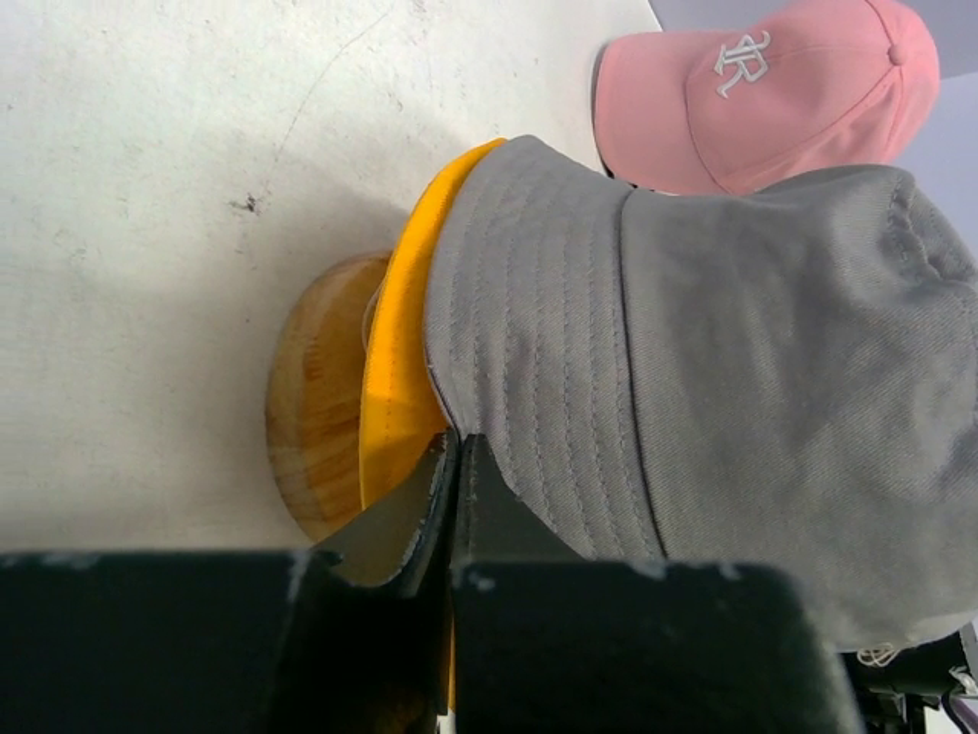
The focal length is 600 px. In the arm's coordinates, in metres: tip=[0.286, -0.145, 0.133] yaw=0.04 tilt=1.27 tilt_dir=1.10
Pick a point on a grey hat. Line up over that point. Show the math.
Grey hat: pixel (700, 378)
Going straight down, the gripper lands at: (465, 443)
Gap right in the picture ≈ 0.025 m
Gap up in the picture ≈ 0.016 m
Picture right, in the arm's axes = (cos(yaw), sin(yaw)) = (cos(0.04), sin(0.04)) = (0.999, 0.040)
Picture up, in the arm's axes = (-sin(yaw), cos(yaw)) = (-0.040, 0.999)
Move = gap right × picture right + gap up × picture up = 0.025 × (0.999, 0.040) + 0.016 × (-0.040, 0.999) = (0.024, 0.017) m
New position = tip + move = (0.286, -0.145) + (0.024, 0.017) = (0.310, -0.128) m
Length of the move = √(0.024² + 0.017²) = 0.029 m
Lined up before moving (within 0.02 m)? 0.029 ≥ 0.02, so no
